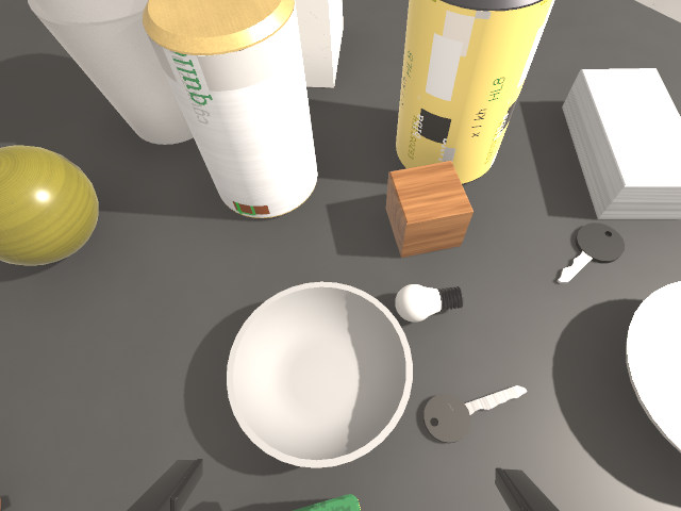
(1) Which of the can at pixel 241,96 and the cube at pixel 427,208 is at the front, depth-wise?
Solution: the can
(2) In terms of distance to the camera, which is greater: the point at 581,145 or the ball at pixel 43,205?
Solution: the point at 581,145
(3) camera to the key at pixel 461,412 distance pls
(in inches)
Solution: around 8.3 in
